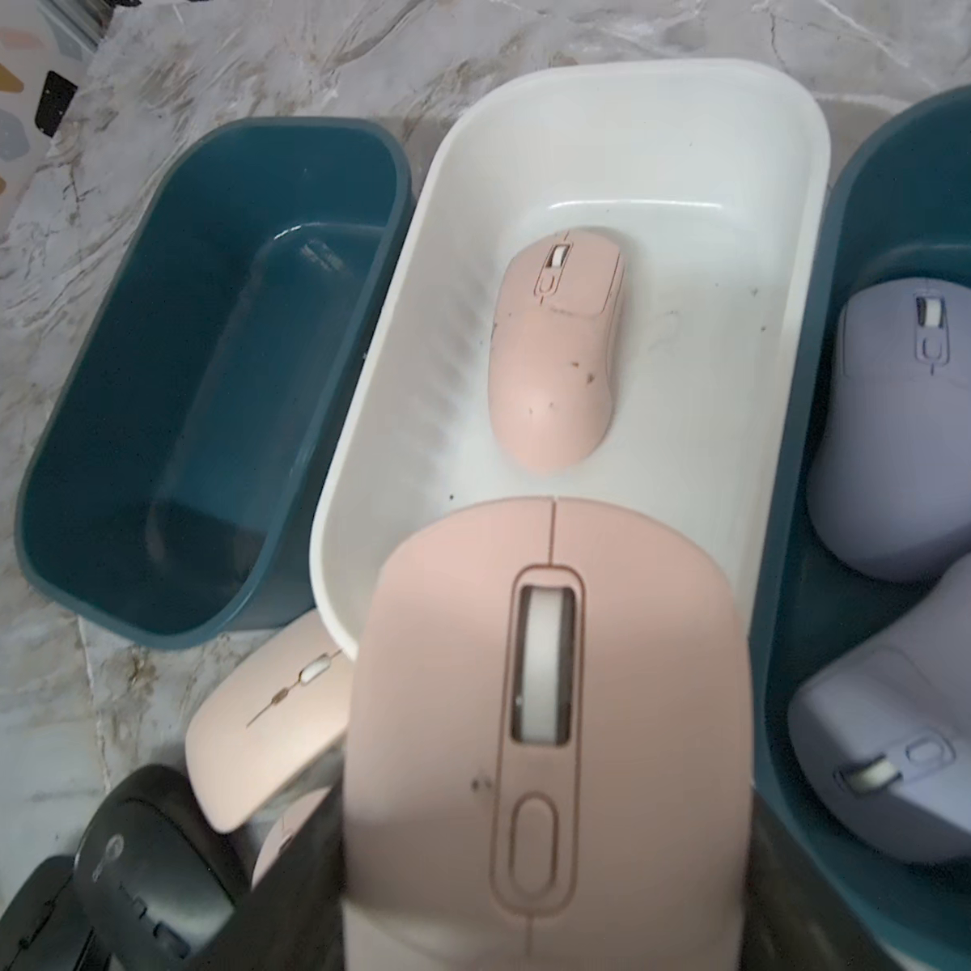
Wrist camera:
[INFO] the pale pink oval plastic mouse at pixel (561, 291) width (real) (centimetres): 5.3
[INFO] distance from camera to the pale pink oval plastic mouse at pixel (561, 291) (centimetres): 23.7
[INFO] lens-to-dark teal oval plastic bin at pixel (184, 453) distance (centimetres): 31.7
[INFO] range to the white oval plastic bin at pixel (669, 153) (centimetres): 24.0
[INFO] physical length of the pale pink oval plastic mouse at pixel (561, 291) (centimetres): 10.6
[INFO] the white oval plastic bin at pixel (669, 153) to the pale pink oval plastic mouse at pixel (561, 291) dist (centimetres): 7.5
